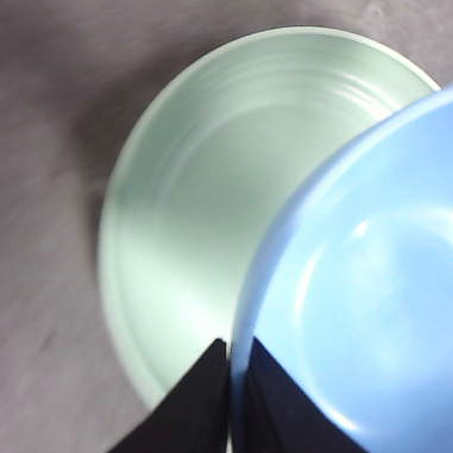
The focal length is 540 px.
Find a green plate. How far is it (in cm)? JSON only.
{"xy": [219, 151], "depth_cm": 25.6}
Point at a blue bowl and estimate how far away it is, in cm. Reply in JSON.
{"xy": [427, 283], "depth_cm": 18.4}
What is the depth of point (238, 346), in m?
0.110
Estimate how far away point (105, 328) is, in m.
0.241
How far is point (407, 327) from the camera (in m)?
0.184
